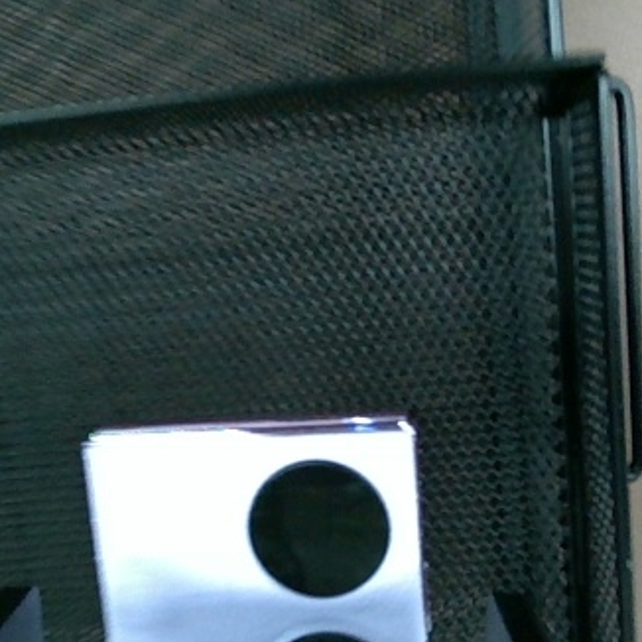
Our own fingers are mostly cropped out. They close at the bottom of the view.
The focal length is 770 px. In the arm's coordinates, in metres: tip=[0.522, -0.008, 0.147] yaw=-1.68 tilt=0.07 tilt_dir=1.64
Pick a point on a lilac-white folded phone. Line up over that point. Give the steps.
Lilac-white folded phone: at (258, 615)
Where the gripper would land: (274, 593)
Offset right in the picture ≈ -0.004 m
Offset up in the picture ≈ -0.006 m
Picture right, in the arm's axes = (cos(yaw), sin(yaw)) = (cos(-1.68), sin(-1.68)) = (-0.109, -0.994)
Picture up, in the arm's axes = (-sin(yaw), cos(yaw)) = (0.994, -0.109)
Move = offset right × picture right + offset up × picture up = -0.004 × (-0.109, -0.994) + (-0.006) × (0.994, -0.109) = (-0.006, 0.005) m
New position = tip + move = (0.522, -0.008) + (-0.006, 0.005) = (0.516, -0.003) m
Length of the move = √((-0.006)² + 0.005²) = 0.008 m
Lined up before the move (within 0.02 m)? 0.008 < 0.02, so yes
